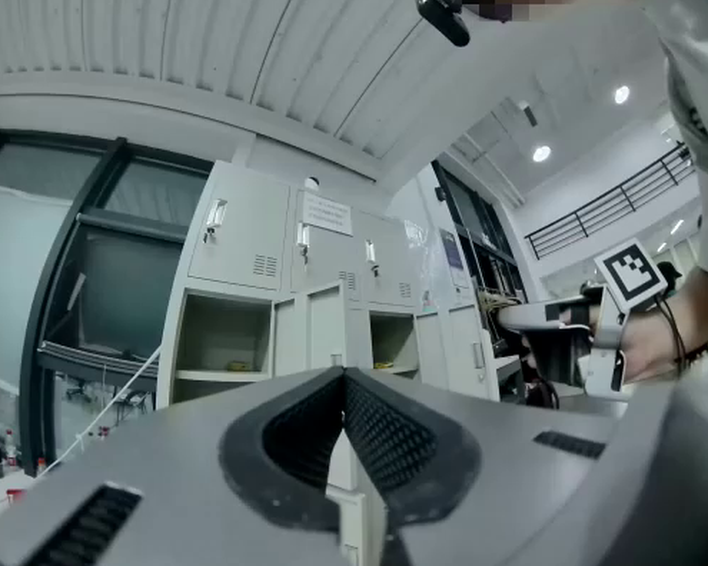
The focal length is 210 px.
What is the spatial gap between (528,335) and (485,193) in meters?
6.171

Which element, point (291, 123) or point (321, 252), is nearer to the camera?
point (321, 252)

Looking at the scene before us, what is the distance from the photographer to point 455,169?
4.183 metres

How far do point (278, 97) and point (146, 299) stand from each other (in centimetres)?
161.6

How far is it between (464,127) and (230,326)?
1.921m

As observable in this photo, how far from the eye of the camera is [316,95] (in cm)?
121.0

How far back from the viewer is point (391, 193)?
1.939m

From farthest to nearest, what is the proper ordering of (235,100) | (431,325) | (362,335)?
(235,100), (431,325), (362,335)

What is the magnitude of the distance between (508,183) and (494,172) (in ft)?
2.532

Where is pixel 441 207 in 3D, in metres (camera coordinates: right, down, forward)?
(1.076, -0.901, 2.458)

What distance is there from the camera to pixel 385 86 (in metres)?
1.185

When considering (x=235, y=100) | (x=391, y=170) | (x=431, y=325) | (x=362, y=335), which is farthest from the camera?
(x=391, y=170)

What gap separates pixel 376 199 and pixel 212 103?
150.1 cm

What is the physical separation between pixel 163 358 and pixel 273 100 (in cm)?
172.5

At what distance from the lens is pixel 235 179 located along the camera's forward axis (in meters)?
0.628

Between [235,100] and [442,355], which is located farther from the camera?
[235,100]

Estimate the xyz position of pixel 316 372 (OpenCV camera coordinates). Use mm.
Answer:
(-19, 46, 106)

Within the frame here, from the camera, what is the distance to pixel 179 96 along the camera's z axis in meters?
0.887

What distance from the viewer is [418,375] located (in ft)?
2.823

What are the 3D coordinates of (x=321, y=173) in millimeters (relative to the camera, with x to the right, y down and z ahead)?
(-248, -845, 1526)

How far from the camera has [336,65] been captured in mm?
1016

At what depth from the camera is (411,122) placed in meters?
1.475

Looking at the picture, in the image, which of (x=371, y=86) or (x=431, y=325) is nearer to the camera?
(x=431, y=325)
